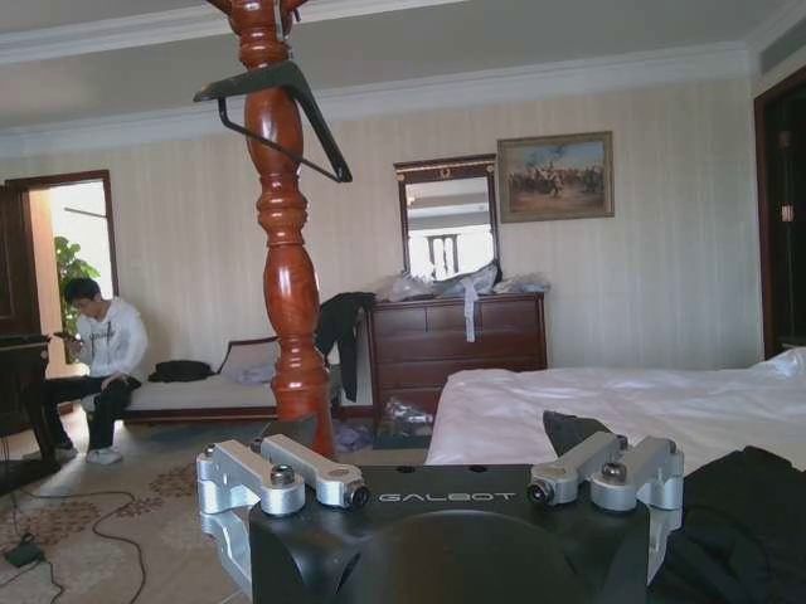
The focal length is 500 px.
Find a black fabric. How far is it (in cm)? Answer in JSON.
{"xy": [169, 370], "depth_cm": 377.5}
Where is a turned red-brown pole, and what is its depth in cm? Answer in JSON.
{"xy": [272, 113], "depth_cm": 68.5}
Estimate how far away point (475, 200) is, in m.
3.662
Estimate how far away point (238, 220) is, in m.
3.935
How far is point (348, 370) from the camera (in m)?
3.010
